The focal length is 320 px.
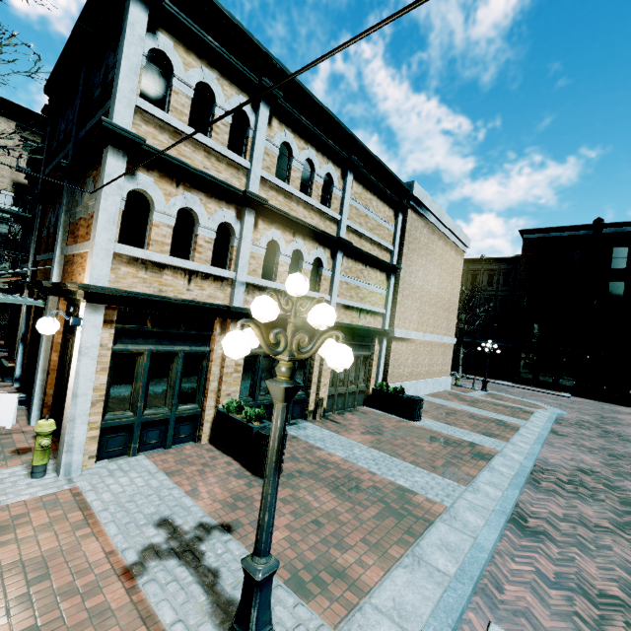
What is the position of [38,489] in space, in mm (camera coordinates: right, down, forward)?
(-4458, 2805, 5086)

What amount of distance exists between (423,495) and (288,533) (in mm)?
3156

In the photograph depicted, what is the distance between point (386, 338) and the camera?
49.4ft

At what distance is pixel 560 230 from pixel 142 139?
3508 cm

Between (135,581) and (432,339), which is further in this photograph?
(432,339)

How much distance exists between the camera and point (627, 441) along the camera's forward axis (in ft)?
45.9

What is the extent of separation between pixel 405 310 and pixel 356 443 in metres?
8.43

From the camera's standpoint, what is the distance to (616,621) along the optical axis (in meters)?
4.15

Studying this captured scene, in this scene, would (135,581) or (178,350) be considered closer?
(135,581)

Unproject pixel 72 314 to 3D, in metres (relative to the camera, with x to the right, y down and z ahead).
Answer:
(-5.58, -0.03, 7.25)

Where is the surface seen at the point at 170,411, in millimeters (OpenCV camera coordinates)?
(-3308, 2186, 7176)

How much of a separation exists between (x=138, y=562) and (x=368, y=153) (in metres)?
12.4

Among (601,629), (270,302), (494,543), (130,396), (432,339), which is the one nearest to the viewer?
(270,302)

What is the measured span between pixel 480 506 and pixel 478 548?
155 centimetres

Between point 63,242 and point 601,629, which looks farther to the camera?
point 63,242

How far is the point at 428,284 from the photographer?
17.6 meters

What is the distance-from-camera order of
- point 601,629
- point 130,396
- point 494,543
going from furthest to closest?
point 130,396
point 494,543
point 601,629

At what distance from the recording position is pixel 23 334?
1017cm

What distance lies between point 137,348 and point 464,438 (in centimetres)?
1040

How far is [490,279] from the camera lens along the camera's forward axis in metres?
36.7

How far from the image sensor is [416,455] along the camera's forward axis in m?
8.70

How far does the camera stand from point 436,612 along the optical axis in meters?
3.75

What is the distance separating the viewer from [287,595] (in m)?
3.72
